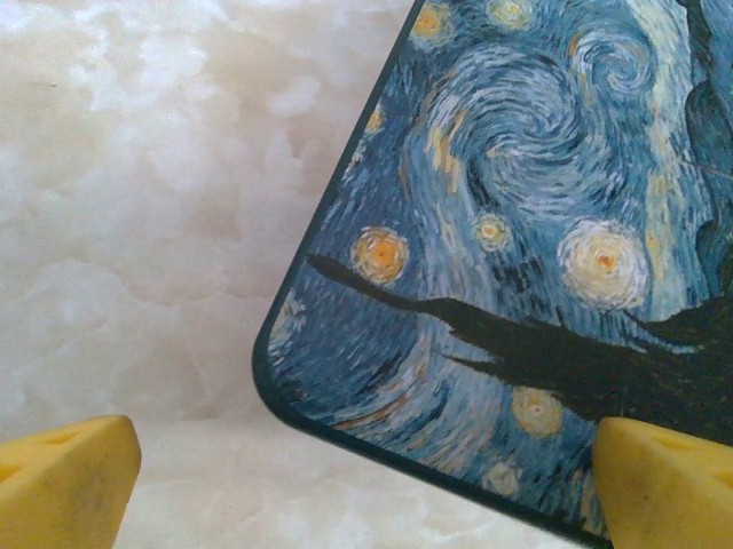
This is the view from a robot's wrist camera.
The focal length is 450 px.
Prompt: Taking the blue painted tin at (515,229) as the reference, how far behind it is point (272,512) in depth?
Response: 4.4 centimetres

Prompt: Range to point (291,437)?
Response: 15.7 centimetres

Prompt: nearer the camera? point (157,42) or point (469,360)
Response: point (469,360)

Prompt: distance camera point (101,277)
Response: 16.4 centimetres

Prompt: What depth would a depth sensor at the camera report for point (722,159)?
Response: 11.9 centimetres

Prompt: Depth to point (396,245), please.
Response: 10.1 centimetres

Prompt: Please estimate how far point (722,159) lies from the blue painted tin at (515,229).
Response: 6.5 centimetres

